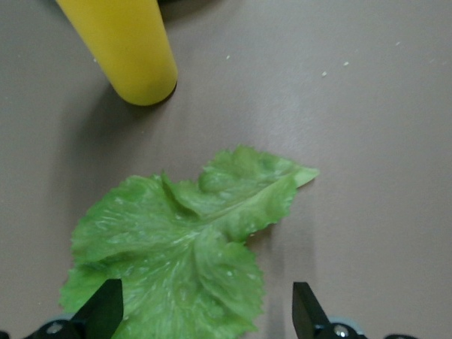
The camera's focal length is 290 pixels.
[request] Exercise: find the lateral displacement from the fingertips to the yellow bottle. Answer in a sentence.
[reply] In the left-right direction, the yellow bottle is displaced from the claw by 43 millimetres left.
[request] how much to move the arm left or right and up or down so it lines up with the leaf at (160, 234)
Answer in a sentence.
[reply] The end effector points straight at the leaf after shifting 29 millimetres left and 29 millimetres up.
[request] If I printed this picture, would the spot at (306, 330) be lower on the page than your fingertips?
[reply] Yes.
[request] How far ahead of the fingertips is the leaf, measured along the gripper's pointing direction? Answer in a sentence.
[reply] The approach-axis offset between the TCP and the leaf is 6 millimetres.
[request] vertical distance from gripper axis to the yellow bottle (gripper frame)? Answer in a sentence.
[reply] On the wrist cam picture, the yellow bottle is away from where the fingers aim, vertically, by 137 millimetres up.
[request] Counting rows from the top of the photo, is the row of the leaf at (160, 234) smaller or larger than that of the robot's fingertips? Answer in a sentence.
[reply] The row number is smaller for the leaf at (160, 234).
